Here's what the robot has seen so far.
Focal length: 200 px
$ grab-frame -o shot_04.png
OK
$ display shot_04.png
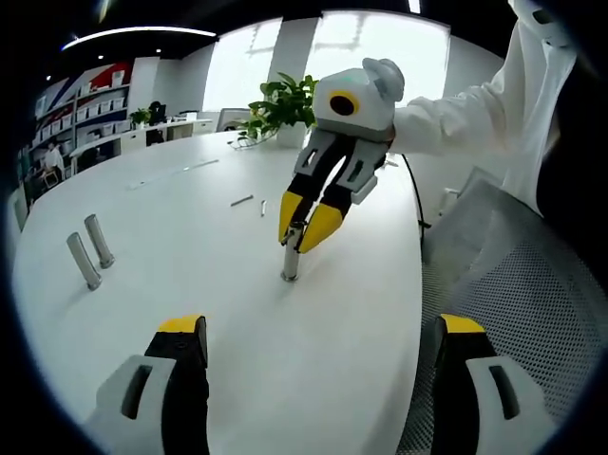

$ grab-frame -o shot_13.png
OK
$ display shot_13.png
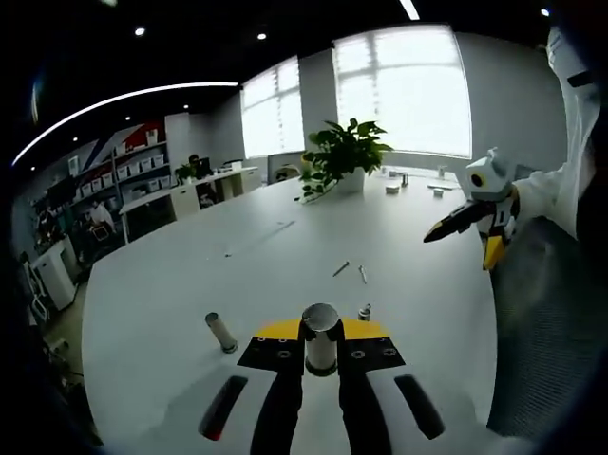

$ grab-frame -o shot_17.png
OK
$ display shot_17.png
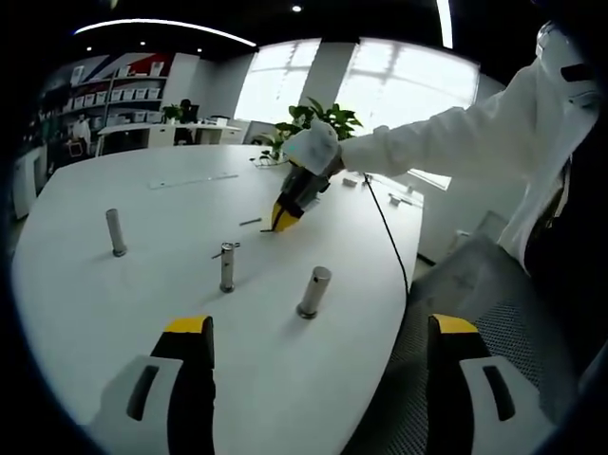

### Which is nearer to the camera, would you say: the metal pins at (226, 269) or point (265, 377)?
Point (265, 377), it seems.

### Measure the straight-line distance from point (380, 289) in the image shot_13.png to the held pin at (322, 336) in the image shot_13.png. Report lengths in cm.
25.7 cm or so.

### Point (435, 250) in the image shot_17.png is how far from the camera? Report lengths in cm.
It's roughly 220.3 cm from the lens.

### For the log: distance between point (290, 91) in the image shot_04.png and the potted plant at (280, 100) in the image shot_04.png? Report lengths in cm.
About 7.2 cm, straight-line.

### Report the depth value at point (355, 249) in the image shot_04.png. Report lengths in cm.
Close to 28.0 cm.

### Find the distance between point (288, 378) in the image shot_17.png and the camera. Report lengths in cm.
Looks like 14.7 cm.

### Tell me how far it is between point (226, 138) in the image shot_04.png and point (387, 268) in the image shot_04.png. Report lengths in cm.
Looks like 99.1 cm.

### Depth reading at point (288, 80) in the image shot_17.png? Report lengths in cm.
I'd estimate 271.0 cm.

